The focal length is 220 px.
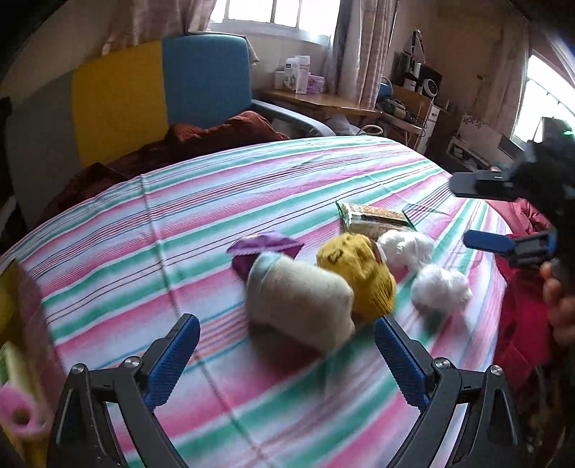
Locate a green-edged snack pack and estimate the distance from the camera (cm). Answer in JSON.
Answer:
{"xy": [374, 216], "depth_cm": 25.2}

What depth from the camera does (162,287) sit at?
175 mm

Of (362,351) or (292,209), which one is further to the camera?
(292,209)

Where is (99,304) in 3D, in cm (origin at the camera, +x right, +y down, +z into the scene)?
(-17.5, 4.9, 14.8)

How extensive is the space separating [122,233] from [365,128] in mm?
1156

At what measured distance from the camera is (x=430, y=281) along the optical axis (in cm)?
16.9

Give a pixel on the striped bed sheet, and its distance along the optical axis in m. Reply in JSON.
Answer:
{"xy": [252, 187], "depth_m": 0.301}

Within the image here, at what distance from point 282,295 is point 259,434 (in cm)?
9.7

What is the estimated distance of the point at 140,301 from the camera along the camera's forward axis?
0.16 metres

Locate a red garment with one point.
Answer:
(521,317)

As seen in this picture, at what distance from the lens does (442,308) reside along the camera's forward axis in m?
0.17

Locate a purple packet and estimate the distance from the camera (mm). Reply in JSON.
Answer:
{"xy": [264, 247], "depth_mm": 161}

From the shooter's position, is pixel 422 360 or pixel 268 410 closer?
pixel 422 360

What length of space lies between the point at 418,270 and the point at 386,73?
7.320 feet

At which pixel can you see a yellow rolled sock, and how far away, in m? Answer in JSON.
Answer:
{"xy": [359, 277], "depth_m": 0.161}

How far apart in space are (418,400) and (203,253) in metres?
0.21

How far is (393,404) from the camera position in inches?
4.88

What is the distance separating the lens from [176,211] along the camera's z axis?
0.25 meters

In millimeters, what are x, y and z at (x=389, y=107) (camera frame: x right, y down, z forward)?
(802, -1117, 1305)

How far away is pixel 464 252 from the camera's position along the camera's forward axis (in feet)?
0.85

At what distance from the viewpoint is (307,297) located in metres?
0.13

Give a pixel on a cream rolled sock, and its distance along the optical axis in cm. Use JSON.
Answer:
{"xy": [300, 302], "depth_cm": 13.3}
